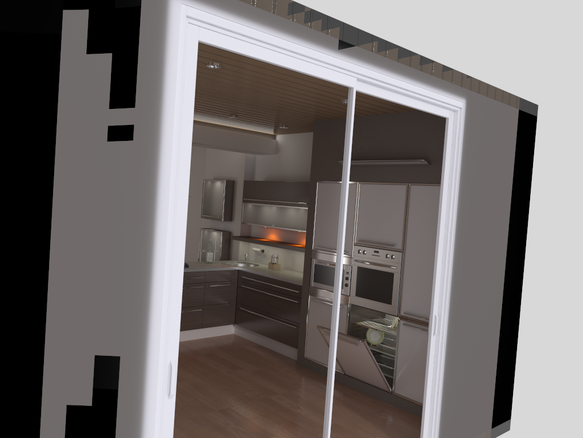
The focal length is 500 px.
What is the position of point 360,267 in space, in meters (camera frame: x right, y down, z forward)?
(0.68, 0.47, 4.98)

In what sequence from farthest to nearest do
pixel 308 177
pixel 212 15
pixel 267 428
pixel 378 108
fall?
pixel 308 177 > pixel 378 108 > pixel 267 428 > pixel 212 15

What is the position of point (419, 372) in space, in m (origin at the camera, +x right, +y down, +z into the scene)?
(1.13, 1.35, 4.45)

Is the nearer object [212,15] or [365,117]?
[212,15]

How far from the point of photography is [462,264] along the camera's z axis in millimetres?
3772

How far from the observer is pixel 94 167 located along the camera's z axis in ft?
6.32

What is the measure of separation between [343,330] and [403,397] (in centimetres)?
90

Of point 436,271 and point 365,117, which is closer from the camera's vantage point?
point 436,271

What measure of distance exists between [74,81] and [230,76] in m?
2.02

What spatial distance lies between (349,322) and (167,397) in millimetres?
3089

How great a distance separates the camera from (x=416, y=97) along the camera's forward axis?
3297 millimetres

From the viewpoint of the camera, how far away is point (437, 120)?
4382 millimetres

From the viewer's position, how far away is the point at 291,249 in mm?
6212

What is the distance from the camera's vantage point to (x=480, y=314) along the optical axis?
401 cm

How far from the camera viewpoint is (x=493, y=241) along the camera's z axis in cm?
408

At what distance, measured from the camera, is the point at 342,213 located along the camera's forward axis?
293 centimetres

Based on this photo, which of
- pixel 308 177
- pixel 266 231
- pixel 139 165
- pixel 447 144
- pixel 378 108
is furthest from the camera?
pixel 266 231

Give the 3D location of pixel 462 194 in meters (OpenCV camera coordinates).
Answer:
(1.26, -0.18, 3.70)

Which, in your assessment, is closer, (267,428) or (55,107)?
(55,107)

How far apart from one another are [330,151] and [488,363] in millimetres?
2536

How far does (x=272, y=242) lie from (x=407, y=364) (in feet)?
8.61

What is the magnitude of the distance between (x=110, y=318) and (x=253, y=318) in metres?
4.39

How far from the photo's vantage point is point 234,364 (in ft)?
18.0
